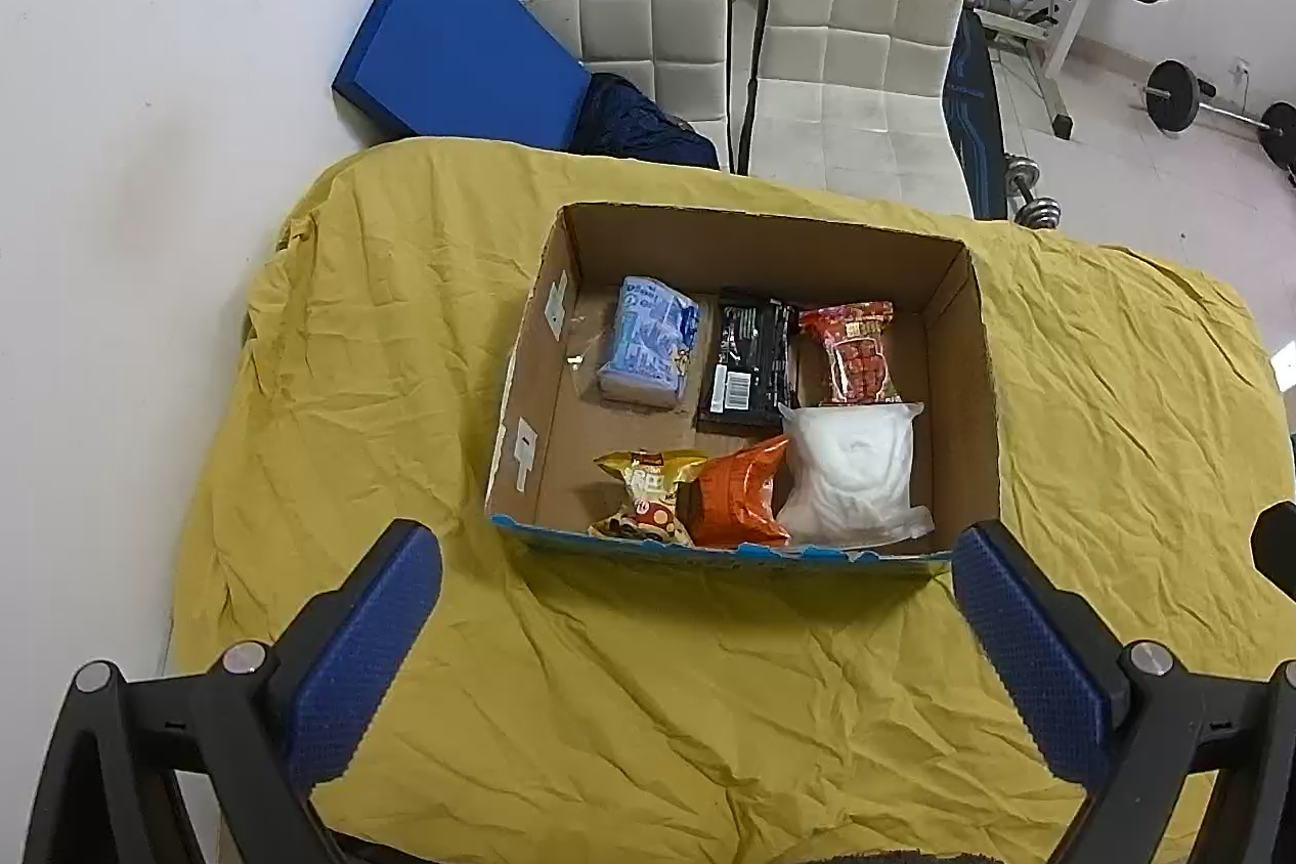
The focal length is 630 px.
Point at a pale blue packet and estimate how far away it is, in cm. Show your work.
Pixel: (648, 343)
Opposite edges: (635, 403), (666, 286)
Size in pixels = √((666 − 635)² + (403 − 286)²) = 121 px
Actual size ≈ 10.0 cm
Distance from the camera = focal length × actual size / size in pixels = 630 × 10.0 / 121 = 52.1 cm
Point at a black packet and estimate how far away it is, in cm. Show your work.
Pixel: (744, 358)
Opposite edges: (740, 434), (760, 297)
Size in pixels = √((760 − 740)² + (434 − 297)²) = 138 px
Actual size ≈ 11.6 cm
Distance from the camera = focal length × actual size / size in pixels = 630 × 11.6 / 138 = 53.0 cm
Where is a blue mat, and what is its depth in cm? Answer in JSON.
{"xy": [451, 56], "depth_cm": 71.2}
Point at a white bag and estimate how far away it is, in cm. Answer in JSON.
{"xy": [855, 469], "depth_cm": 42.3}
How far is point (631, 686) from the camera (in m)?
0.401
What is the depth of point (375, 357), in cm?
51.3
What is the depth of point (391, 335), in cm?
52.2
